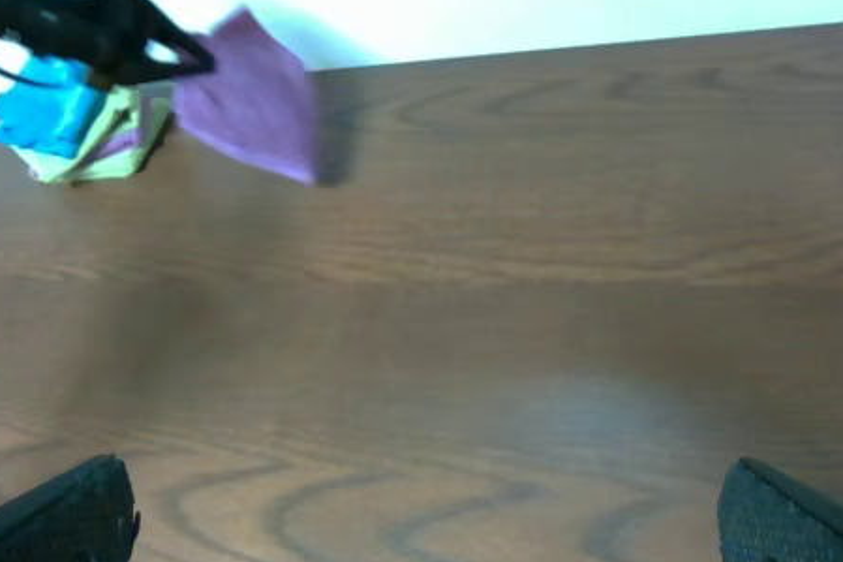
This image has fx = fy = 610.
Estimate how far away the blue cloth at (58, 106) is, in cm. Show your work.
Actual size ≈ 12.3 cm
Opposite edges: (2, 94), (97, 116)
Apparent size = √((97 - 2)² + (116 - 94)²) = 98 px
Distance from the camera = focal length × actual size / apparent size = 610 × 12.3 / 98 = 76.6 cm
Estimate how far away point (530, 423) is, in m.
0.460
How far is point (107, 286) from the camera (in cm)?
65.9
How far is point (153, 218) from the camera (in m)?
0.711
